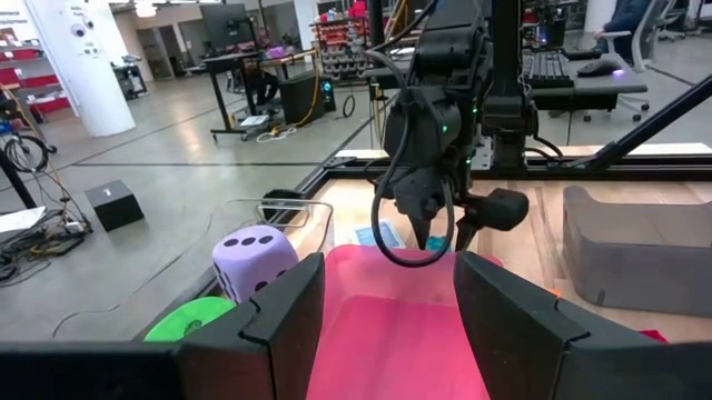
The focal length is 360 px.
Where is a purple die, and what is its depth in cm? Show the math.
Location: (256, 253)
Opposite edges: (218, 280), (284, 235)
Size in the image = sqrt((284 - 218)**2 + (280 - 235)**2) = 80 px
True size ~ 9.3 cm
Depth = focal length * true size / size in the image = 360 * 9.3 / 80 = 41.9 cm
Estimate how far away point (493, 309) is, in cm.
8.1
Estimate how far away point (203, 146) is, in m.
4.374
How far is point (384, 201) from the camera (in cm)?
65.1
